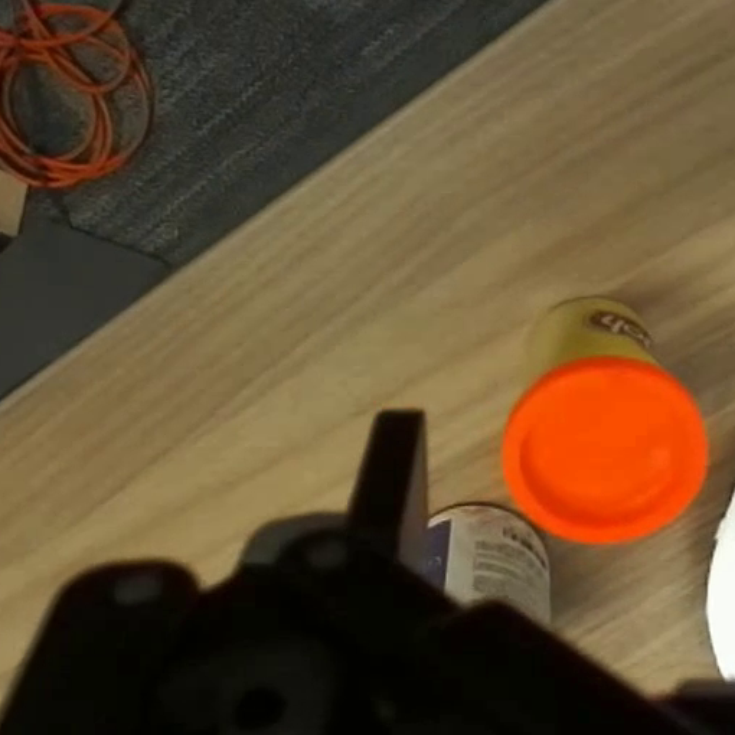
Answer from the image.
In reality, the orange lid at pixel (607, 431) is 5.0 centimeters wide.
Measured from the camera, the orange lid at pixel (607, 431) is 25.9 centimeters away.
